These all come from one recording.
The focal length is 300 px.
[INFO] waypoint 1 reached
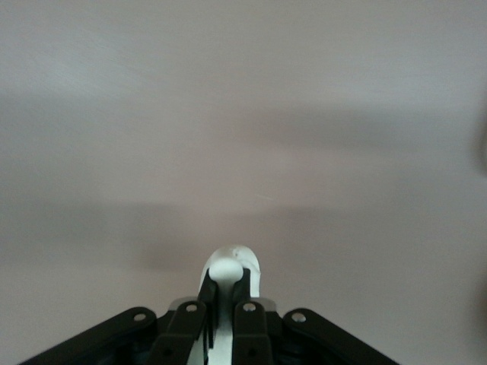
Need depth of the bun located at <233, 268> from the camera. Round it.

About 0.14 m

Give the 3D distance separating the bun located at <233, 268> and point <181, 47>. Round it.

About 0.17 m

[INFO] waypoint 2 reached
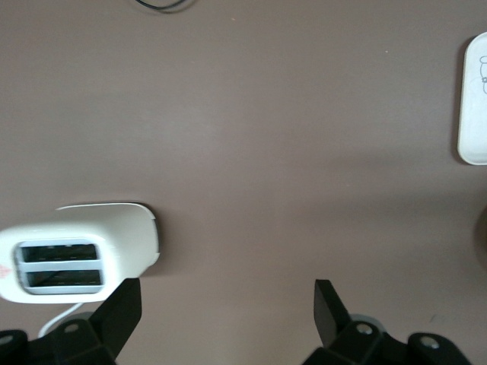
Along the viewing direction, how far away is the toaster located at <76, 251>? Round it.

About 0.49 m

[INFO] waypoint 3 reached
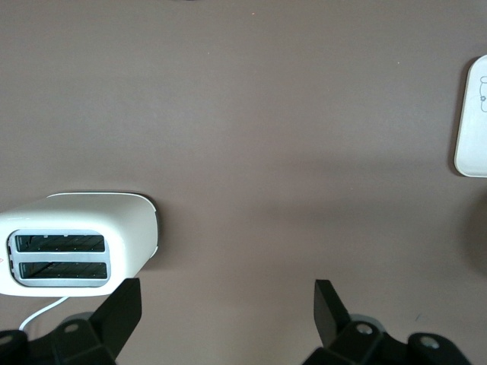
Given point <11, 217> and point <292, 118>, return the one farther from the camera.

Point <292, 118>

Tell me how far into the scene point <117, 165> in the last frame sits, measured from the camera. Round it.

About 0.56 m

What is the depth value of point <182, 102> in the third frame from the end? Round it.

About 0.24 m

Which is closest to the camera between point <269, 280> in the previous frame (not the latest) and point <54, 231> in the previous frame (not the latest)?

Point <54, 231> in the previous frame (not the latest)

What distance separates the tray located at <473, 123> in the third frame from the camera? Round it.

About 0.55 m

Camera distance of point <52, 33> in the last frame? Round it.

About 0.52 m

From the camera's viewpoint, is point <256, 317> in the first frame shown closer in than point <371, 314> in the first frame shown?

Yes

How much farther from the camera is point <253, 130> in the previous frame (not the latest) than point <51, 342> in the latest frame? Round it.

0.45 m

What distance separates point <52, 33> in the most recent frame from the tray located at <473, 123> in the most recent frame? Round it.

About 0.79 m

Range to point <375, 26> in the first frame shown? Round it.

About 0.23 m

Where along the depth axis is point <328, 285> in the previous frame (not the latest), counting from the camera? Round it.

About 0.14 m

